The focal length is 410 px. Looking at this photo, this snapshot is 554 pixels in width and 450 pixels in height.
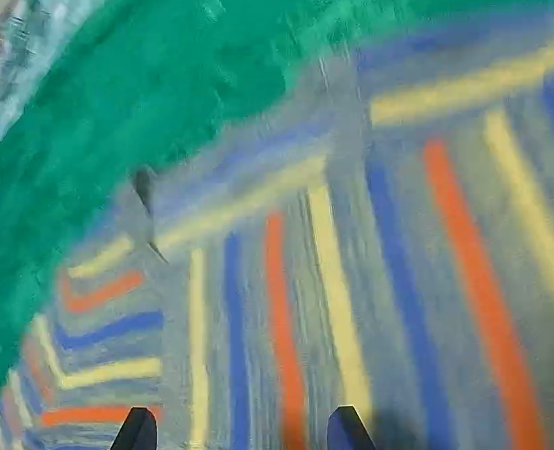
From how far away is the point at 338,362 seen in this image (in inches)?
6.36

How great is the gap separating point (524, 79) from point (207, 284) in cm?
19.4

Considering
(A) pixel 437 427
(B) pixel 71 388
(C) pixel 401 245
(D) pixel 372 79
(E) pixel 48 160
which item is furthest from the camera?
(E) pixel 48 160

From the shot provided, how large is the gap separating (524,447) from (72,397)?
0.300m

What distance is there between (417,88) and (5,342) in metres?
0.516

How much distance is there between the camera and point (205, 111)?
28.7 centimetres

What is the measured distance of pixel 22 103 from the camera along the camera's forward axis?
39.73 inches

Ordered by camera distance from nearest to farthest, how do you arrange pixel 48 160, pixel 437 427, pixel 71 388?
pixel 437 427 < pixel 71 388 < pixel 48 160

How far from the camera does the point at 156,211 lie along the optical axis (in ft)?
0.926

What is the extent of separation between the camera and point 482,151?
153mm

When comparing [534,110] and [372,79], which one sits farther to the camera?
[372,79]

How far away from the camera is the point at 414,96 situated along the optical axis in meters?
0.181

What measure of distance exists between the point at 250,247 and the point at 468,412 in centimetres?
13.5

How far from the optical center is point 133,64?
0.422 m

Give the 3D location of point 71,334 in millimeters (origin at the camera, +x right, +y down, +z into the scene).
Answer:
(-170, 86, 301)

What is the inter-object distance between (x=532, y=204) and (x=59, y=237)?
406mm

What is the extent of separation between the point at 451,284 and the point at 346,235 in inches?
2.12

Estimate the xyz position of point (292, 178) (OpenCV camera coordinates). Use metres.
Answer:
(0.008, -0.024, 0.212)

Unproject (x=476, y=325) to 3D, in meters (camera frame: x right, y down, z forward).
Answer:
(0.072, 0.033, 0.133)

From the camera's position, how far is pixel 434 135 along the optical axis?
0.556ft

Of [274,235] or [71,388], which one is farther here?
[71,388]

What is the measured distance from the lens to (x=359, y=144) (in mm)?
192

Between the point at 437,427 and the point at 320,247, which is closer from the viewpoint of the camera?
the point at 437,427
